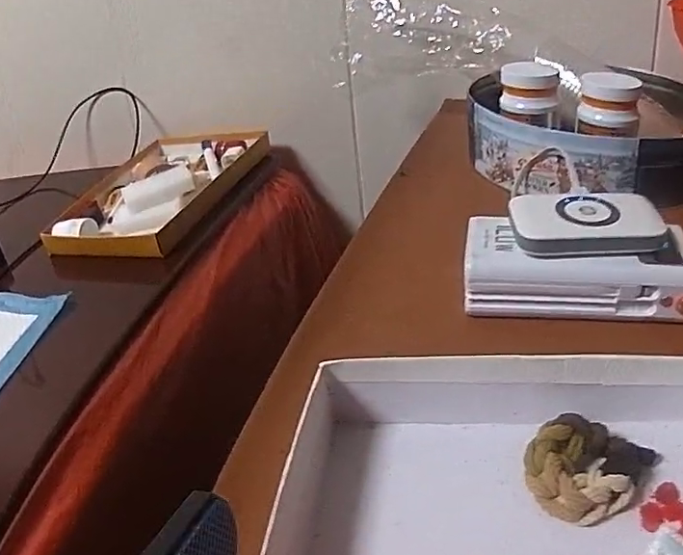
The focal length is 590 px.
Question: Find a white tray. Give the pixel, then the depth in meters. If it isn't there, say "absent".
Answer: 566,378, 0.274 m

Question: What depth does the camera see point 224,70 at? (Unit: meters) Leave out the unit.
Answer: 0.831

Question: Estimate depth: point 380,213. (Unit: meters) Leave out the unit.
Answer: 0.497

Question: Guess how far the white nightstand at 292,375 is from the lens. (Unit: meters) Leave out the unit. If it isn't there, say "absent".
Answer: absent

